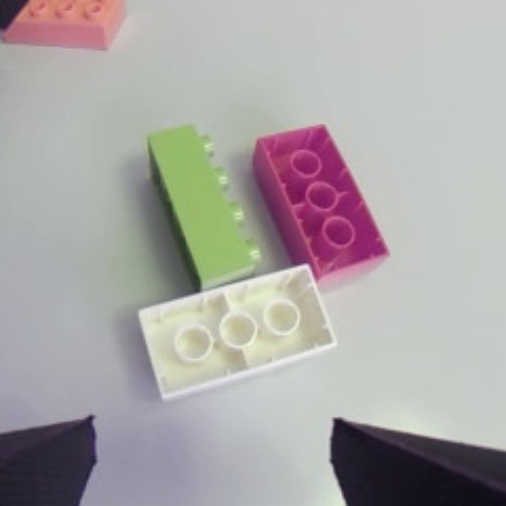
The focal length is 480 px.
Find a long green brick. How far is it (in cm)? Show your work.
Pixel: (222, 254)
Edge pixels: (170, 217), (225, 195)
Size in pixels = sqrt((225 - 170)**2 + (217 - 195)**2) = 59 px
True size ~ 2.1 cm
Distance from the camera = focal length * true size / size in pixels = 480 * 2.1 / 59 = 17.1 cm
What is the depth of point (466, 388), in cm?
18.5
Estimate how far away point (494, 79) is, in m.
0.238
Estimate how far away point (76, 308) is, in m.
0.183
